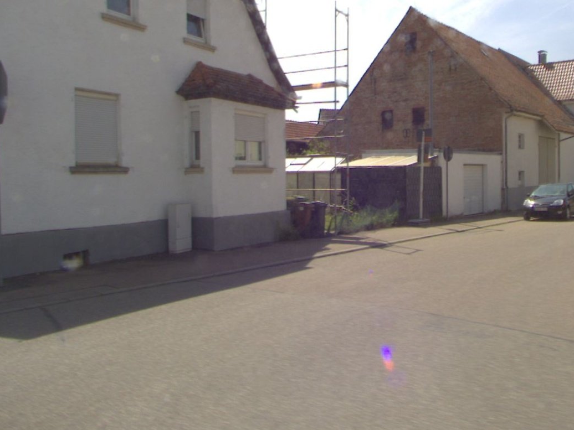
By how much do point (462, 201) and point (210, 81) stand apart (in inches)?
542

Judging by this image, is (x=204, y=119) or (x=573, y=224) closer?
(x=204, y=119)

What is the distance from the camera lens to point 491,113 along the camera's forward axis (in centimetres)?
2515

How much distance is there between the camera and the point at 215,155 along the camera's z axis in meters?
12.1

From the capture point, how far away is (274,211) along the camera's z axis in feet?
45.8

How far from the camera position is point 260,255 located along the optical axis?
11.6 m

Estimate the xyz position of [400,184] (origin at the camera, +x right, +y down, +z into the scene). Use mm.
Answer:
(3957, -1017, 18538)

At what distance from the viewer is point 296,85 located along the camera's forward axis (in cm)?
1608

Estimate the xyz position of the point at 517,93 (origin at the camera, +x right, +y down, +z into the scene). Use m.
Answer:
(12.86, -6.52, 28.82)

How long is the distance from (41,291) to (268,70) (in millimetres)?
8741

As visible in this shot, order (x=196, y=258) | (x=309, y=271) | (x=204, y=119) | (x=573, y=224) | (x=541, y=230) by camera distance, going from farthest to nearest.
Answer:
1. (x=573, y=224)
2. (x=541, y=230)
3. (x=204, y=119)
4. (x=196, y=258)
5. (x=309, y=271)

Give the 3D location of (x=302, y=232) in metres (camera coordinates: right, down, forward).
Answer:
(0.43, 0.44, 14.53)

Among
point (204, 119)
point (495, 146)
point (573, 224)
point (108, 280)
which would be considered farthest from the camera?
point (495, 146)

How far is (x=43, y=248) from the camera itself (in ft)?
31.9

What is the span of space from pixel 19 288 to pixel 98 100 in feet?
12.5

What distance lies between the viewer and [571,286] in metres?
7.56

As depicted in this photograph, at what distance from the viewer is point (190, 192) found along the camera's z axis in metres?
12.5

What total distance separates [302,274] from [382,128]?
21451mm

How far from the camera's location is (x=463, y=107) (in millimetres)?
26109

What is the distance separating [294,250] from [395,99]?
18.7 meters

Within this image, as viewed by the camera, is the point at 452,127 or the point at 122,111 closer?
the point at 122,111

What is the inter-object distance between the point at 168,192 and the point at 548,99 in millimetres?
30700
